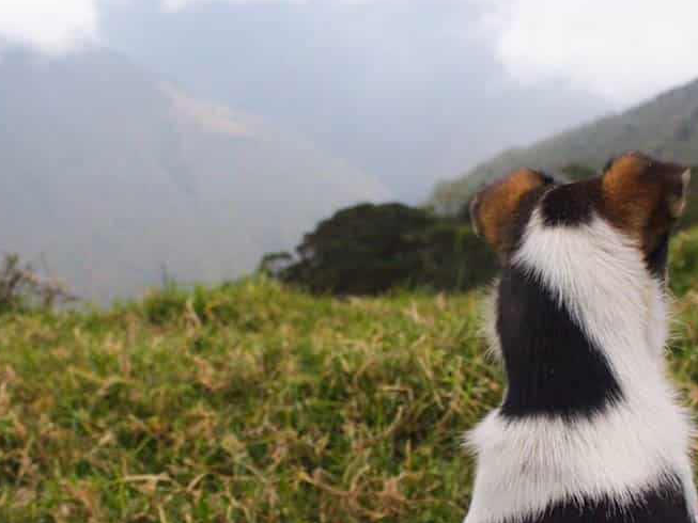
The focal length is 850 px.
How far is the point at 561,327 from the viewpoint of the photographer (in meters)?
1.59

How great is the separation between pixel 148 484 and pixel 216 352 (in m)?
0.97

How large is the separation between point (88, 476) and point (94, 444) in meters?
0.21

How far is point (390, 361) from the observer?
10.8ft

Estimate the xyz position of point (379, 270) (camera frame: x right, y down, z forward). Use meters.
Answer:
(0.19, 0.06, 5.40)

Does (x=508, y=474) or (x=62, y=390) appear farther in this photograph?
(x=62, y=390)

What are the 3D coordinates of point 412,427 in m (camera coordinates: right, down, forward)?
(0.23, 0.60, 3.08)

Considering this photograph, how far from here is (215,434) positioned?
3125 millimetres

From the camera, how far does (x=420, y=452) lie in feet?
9.69

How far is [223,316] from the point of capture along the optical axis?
4532 millimetres

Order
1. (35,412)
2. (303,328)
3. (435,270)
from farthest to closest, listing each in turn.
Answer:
(435,270)
(303,328)
(35,412)

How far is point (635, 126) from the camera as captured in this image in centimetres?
488

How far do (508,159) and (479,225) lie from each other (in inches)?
143

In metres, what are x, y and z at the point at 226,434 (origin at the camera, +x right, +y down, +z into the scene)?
(-0.45, 0.64, 3.10)

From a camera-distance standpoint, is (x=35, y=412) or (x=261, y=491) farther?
(x=35, y=412)

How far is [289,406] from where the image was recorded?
10.4 feet

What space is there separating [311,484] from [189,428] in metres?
0.58

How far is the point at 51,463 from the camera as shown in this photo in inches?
122

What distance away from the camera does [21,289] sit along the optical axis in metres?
5.21

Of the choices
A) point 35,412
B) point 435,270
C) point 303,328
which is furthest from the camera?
point 435,270

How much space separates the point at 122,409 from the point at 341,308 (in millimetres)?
1691

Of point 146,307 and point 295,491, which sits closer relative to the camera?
point 295,491

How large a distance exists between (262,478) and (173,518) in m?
0.32
